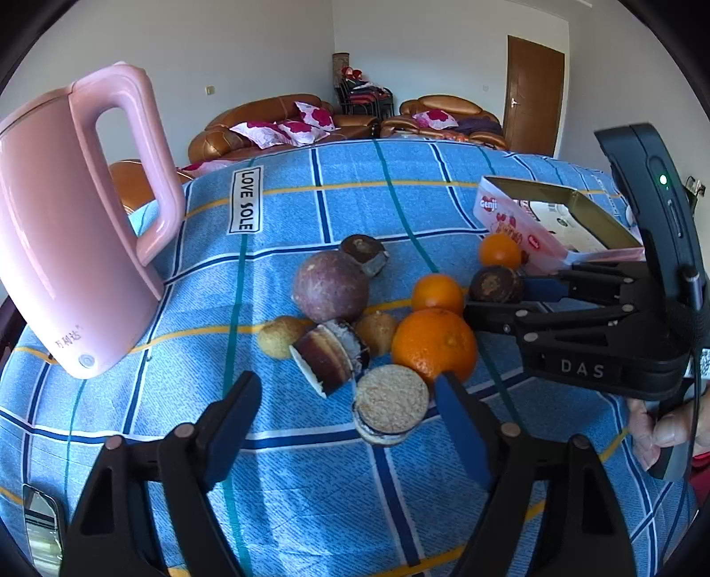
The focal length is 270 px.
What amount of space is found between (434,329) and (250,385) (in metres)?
0.087

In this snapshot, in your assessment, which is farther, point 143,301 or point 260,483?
point 143,301

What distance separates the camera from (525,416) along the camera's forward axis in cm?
12.0

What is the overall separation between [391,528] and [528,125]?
4.656 m

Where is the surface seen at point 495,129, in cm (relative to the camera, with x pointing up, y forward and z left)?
(215.1, 246.2, -183.4)

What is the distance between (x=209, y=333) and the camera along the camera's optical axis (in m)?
0.169

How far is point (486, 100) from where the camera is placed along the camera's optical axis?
2713 millimetres

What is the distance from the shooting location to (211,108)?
176.8 cm

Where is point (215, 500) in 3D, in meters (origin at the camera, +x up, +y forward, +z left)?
(-0.096, 0.094, 0.064)

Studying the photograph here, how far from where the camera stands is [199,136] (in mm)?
1744

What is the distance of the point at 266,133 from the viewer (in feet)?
5.709

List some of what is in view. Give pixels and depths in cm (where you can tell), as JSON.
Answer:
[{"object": "chocolate-coated cake", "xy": [331, 357], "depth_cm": 12.7}, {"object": "round sandwich biscuit", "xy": [391, 406], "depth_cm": 10.9}, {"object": "smooth pink plastic kettle", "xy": [76, 249]}, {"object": "blue checked cloth", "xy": [337, 200], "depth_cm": 26.4}]

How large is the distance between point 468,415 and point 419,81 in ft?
14.576

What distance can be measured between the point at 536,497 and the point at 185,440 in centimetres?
15.8

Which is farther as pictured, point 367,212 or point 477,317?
point 367,212

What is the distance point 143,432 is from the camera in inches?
4.63

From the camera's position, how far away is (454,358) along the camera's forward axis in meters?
0.120

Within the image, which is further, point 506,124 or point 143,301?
point 506,124
